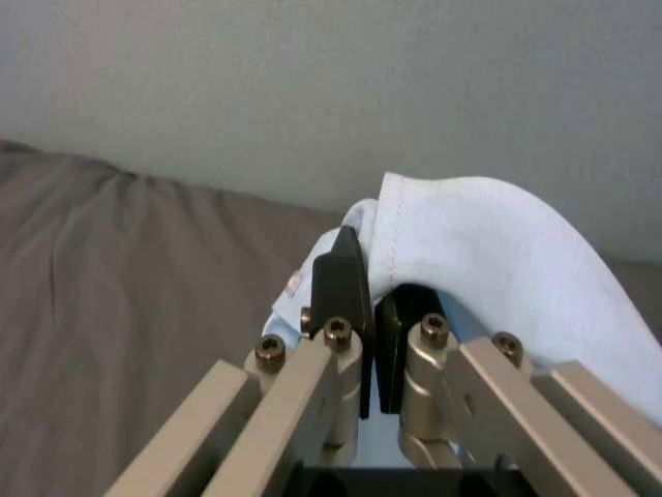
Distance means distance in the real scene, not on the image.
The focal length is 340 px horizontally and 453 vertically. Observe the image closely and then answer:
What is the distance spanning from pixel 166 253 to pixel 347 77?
246 millimetres

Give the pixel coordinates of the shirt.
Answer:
(486, 250)

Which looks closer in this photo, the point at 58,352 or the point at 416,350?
the point at 416,350

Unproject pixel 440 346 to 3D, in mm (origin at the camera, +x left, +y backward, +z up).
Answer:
(-32, -94, -20)

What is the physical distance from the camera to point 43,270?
0.33 m

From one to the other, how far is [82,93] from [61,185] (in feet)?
0.29

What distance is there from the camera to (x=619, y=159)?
358 mm

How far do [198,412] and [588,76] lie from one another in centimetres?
39.7

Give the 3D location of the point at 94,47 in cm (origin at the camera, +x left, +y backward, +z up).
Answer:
(25.9, -37.0, 17.1)

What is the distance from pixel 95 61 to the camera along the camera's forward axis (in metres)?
0.38

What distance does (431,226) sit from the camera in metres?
0.12

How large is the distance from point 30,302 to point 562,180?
1.849 ft

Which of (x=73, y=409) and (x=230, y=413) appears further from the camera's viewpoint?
(x=73, y=409)

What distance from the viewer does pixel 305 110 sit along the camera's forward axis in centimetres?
37.9

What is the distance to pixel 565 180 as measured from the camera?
38.0cm

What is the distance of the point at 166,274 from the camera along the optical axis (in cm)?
35.5

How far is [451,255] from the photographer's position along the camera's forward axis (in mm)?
119

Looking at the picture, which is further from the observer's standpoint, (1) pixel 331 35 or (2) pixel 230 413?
(1) pixel 331 35
